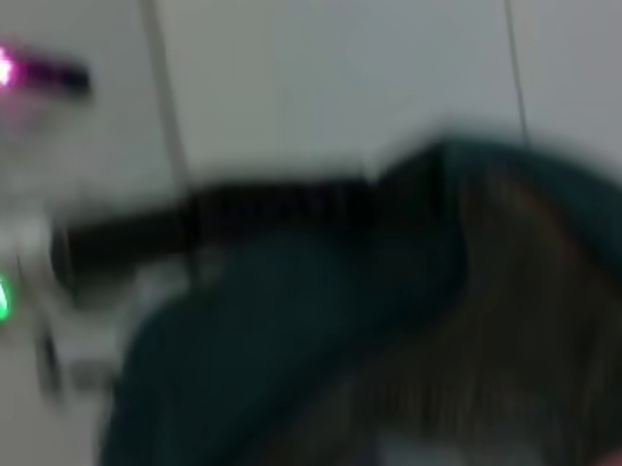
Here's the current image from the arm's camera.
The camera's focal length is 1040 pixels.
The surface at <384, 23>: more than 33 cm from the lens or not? yes
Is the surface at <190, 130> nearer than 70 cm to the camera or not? no
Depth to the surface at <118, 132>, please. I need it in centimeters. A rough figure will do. 128 cm
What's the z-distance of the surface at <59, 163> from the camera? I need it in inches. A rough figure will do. 49 in
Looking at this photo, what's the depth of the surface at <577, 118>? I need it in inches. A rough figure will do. 25 in
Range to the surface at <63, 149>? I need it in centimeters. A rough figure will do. 125 cm
